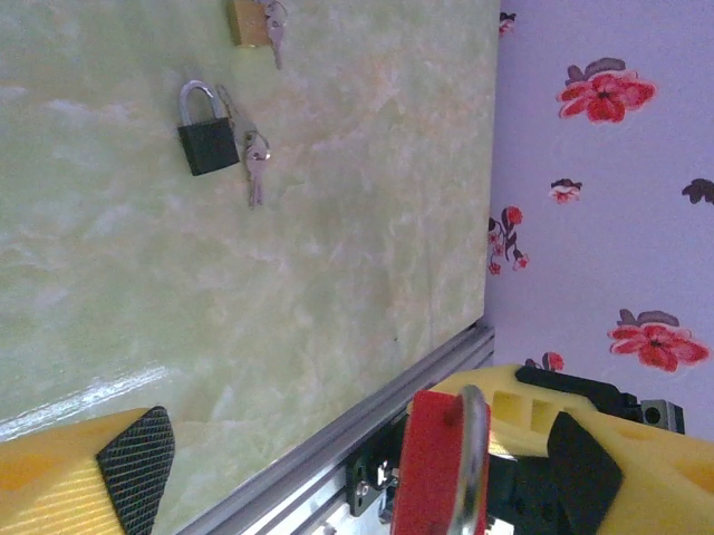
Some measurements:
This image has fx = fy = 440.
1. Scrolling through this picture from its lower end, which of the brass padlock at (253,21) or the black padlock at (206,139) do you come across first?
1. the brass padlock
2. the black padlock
2.
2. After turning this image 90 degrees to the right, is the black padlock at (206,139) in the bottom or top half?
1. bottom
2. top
2.
